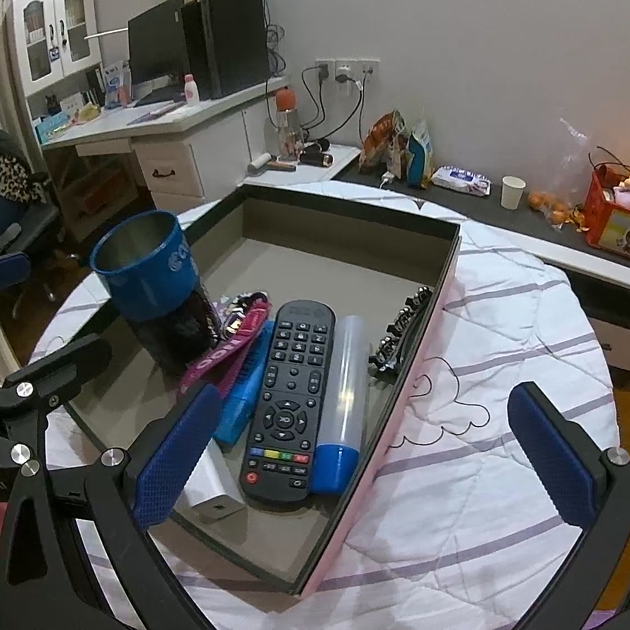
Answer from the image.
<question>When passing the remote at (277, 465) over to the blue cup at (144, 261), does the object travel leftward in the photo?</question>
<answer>yes</answer>
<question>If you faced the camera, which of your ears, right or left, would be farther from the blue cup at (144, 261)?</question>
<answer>left</answer>
